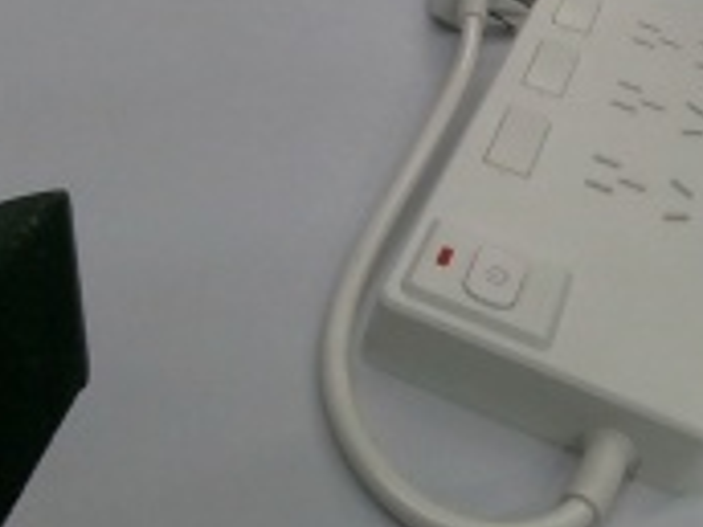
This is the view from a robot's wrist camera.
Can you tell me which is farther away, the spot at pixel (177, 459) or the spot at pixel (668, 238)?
The spot at pixel (668, 238)
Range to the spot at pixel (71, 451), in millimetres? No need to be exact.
Around 206 mm
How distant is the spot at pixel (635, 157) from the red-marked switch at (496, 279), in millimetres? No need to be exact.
Around 78 mm
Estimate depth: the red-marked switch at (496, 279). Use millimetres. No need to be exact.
Around 221 mm
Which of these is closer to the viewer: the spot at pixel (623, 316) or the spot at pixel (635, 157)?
The spot at pixel (623, 316)
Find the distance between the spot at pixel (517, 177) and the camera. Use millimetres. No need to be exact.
Around 253 mm
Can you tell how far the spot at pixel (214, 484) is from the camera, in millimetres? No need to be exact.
Around 205 mm
